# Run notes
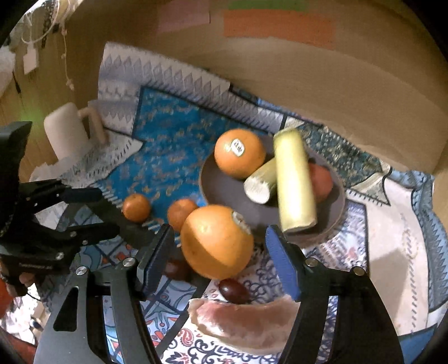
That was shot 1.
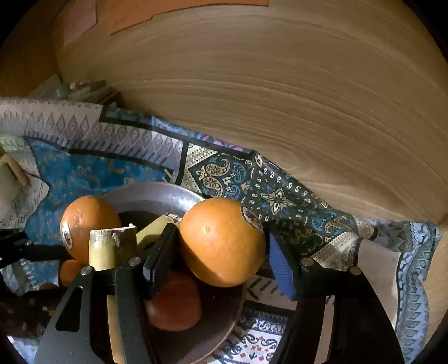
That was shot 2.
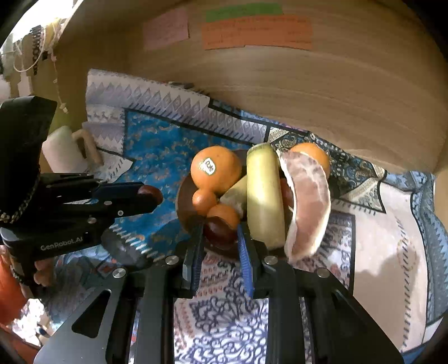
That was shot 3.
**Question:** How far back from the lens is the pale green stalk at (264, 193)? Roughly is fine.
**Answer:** roughly 15 centimetres

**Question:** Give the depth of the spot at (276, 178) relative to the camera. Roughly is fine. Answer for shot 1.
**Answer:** roughly 18 centimetres

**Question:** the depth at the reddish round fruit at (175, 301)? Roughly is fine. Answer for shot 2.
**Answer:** roughly 9 centimetres

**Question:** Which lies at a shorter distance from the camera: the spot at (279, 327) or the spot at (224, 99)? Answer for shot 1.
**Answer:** the spot at (279, 327)

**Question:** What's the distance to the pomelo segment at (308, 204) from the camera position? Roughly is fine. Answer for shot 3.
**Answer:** roughly 14 centimetres

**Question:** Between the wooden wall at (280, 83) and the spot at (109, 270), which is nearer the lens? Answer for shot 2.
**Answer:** the spot at (109, 270)

